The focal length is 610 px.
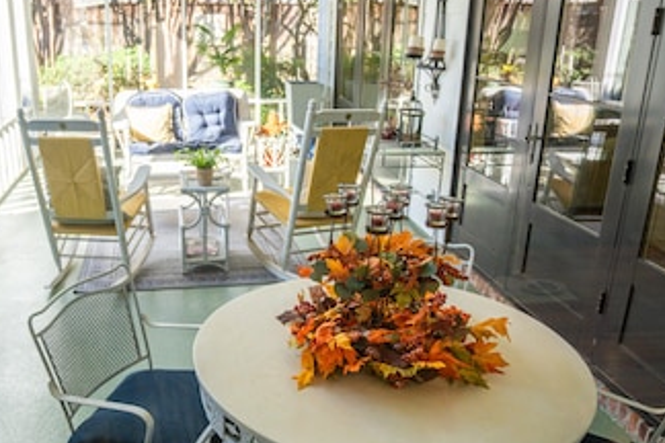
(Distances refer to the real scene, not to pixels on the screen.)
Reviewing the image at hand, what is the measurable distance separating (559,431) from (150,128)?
15.4 ft

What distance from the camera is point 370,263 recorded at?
1.39 m

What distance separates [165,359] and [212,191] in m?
1.28

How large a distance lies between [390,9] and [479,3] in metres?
1.41

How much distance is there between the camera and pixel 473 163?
355cm

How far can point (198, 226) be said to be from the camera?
402cm

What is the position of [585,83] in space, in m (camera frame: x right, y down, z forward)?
(1.01, -0.57, 2.66)

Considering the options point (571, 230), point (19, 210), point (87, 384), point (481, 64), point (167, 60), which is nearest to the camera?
point (87, 384)

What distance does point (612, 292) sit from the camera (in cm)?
251

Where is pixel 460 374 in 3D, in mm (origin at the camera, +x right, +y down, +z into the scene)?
(260, 321, 1321)

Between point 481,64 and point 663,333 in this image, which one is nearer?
point 663,333

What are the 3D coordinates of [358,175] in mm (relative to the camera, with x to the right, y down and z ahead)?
(121, -250, 3347)

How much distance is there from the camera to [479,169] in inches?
137

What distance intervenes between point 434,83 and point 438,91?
6 centimetres

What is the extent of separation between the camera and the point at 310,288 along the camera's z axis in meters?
1.62

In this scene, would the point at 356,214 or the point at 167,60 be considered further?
the point at 167,60

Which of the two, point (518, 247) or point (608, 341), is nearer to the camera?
point (608, 341)

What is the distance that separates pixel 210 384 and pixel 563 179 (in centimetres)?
203

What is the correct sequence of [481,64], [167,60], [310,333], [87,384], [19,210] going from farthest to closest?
[167,60], [19,210], [481,64], [87,384], [310,333]

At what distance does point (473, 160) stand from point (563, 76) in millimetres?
834

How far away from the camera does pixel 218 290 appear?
329cm

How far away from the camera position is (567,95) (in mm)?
2768

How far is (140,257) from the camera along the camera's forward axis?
364 cm
